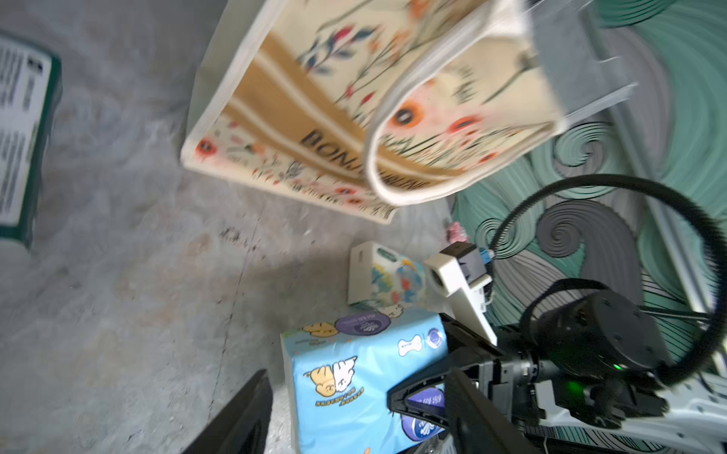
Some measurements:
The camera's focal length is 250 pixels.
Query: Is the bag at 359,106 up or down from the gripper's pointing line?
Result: up
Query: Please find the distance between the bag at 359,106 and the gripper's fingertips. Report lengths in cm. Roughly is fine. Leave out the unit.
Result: 20
